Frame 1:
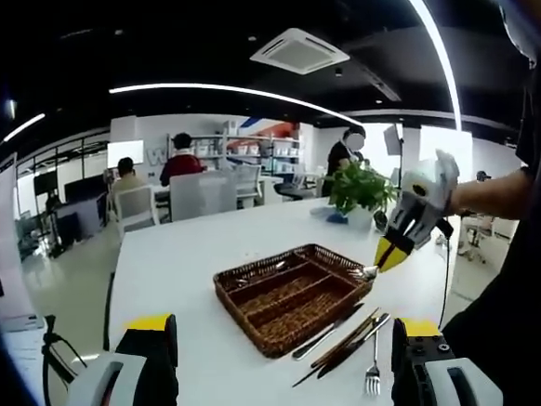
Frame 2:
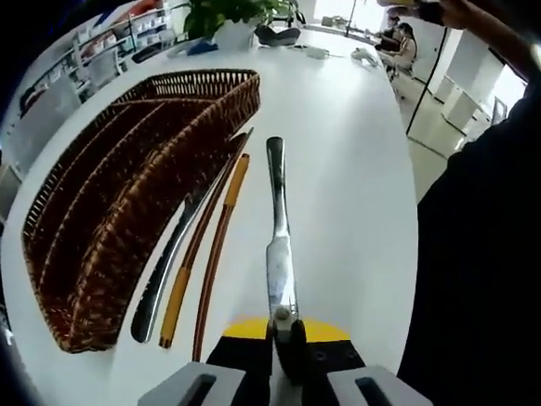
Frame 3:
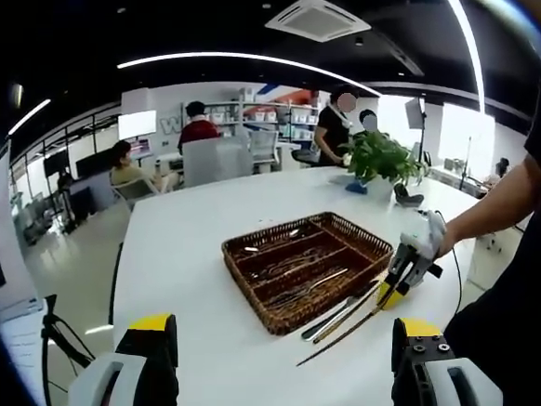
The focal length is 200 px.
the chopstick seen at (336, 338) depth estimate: 25 cm
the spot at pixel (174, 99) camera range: 454 cm
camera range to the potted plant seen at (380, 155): 73 cm
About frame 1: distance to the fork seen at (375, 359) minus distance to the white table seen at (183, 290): -22 cm
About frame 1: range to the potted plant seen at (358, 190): 84 cm
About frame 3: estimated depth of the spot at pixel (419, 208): 76 cm
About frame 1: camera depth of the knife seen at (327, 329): 32 cm
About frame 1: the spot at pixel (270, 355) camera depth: 26 cm
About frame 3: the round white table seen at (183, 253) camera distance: 48 cm
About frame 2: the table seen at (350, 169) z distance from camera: 19 cm
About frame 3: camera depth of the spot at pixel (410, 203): 75 cm
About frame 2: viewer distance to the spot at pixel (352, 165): 19 cm
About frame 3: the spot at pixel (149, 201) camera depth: 87 cm
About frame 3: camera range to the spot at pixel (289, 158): 341 cm
